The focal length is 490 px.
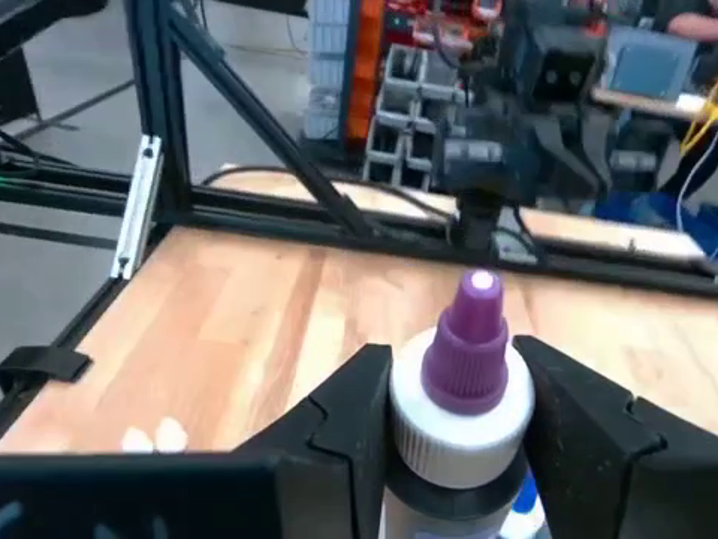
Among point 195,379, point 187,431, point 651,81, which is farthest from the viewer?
point 651,81

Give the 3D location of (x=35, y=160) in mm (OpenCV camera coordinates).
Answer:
(-388, -131, 627)

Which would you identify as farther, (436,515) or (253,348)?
(253,348)

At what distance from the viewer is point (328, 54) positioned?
2.41m

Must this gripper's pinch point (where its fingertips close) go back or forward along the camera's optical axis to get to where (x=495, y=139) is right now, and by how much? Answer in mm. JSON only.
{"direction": "forward", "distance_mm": 240}

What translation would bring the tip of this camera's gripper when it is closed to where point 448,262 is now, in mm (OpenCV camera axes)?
(88, -28, 481)

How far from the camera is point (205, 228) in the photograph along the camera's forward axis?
1.946 ft

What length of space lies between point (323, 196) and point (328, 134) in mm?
2192

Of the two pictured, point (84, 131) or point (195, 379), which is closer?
point (195, 379)

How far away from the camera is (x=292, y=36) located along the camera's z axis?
400.1 centimetres

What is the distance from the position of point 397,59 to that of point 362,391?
2157mm

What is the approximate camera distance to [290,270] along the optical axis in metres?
0.55

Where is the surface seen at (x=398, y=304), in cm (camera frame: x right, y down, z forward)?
(4.3, 3.7, 51.6)

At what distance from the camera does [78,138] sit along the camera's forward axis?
258.2cm

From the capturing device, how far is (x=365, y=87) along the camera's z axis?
2.34m

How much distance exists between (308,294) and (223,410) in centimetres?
16.1

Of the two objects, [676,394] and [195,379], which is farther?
[676,394]

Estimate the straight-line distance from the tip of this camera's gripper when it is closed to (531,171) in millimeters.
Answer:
261

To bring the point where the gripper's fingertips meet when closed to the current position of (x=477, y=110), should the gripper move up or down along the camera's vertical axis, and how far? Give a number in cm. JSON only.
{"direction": "up", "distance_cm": 13.7}

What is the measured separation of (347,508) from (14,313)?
5.852 ft

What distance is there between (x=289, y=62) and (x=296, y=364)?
4094 millimetres

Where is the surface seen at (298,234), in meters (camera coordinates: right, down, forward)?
(-0.070, -0.041, 0.587)

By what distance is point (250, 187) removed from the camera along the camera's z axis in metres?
0.66

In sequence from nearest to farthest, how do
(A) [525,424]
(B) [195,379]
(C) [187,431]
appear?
(A) [525,424] → (C) [187,431] → (B) [195,379]

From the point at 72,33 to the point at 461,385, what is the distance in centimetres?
467.5

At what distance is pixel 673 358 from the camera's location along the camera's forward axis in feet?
1.59

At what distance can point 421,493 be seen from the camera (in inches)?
3.56
